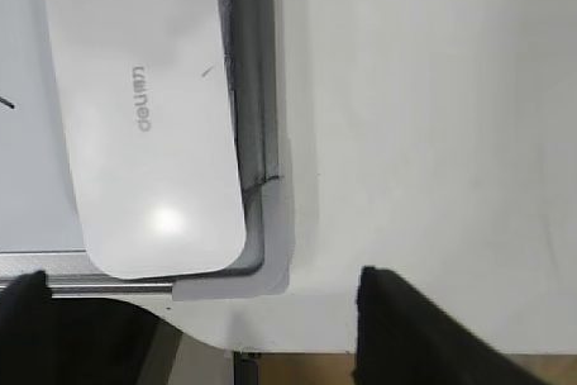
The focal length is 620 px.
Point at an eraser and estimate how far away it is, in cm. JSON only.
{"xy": [142, 90], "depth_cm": 21.2}
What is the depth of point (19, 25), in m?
0.24
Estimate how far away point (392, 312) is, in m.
0.10
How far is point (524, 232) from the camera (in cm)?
24.6
